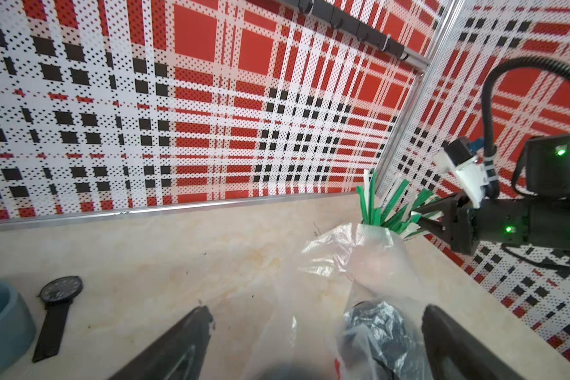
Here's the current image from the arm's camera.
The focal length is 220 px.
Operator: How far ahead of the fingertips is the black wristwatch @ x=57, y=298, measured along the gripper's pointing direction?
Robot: 14.7 cm.
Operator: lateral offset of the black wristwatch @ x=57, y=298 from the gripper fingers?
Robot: Left by 35.5 cm.
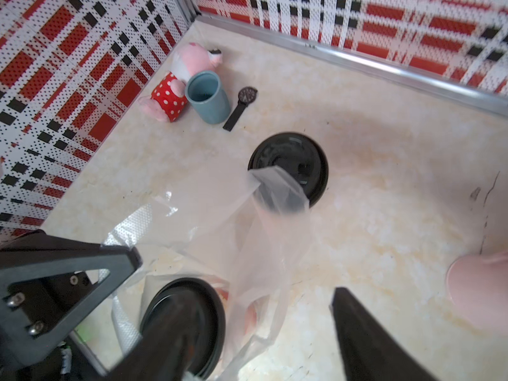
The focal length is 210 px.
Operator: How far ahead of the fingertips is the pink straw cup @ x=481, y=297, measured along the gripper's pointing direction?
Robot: 11.2 cm.
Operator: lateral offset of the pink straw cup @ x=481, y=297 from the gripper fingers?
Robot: Right by 26.1 cm.
